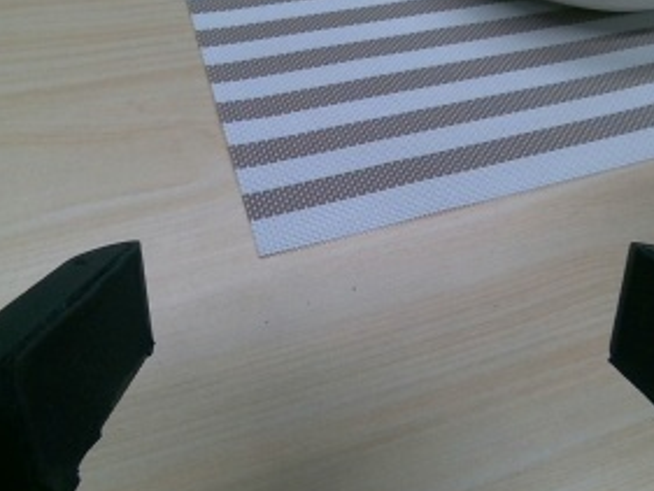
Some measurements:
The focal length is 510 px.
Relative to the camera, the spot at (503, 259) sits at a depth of 17.7 cm.
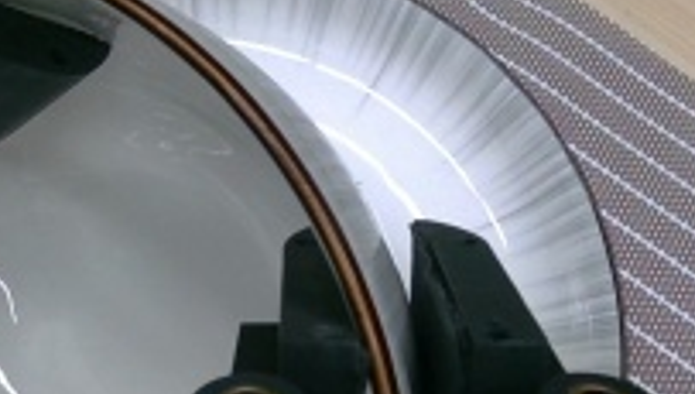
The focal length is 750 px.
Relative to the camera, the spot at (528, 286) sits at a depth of 18.8 cm.
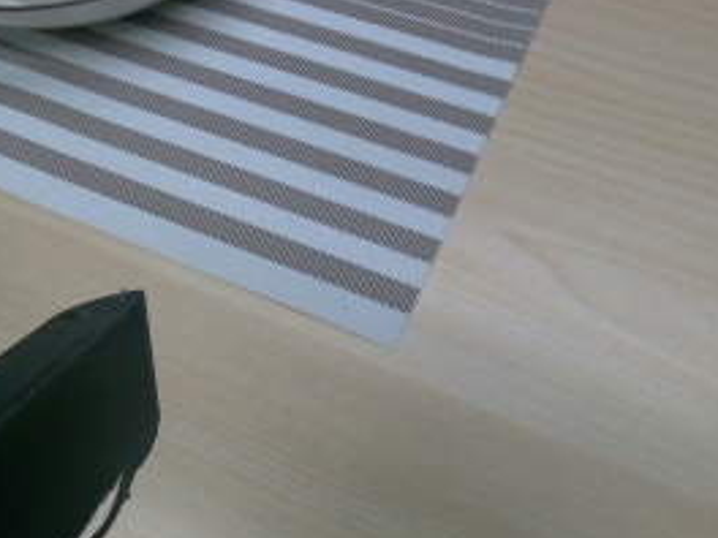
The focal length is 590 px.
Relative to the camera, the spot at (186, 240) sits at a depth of 23.4 cm.
